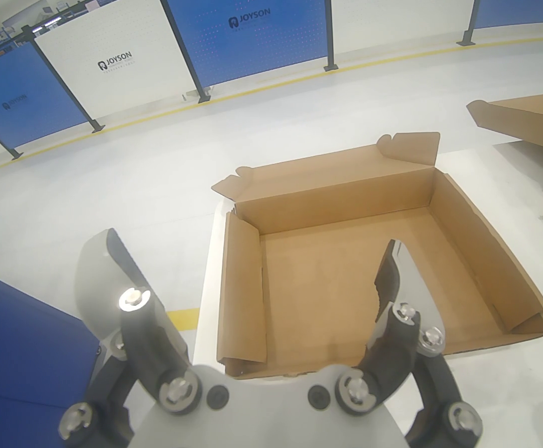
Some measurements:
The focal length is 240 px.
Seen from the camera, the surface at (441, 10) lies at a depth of 7.0 feet.
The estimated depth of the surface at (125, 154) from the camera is 7.7 feet.
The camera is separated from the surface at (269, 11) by 7.0 feet.
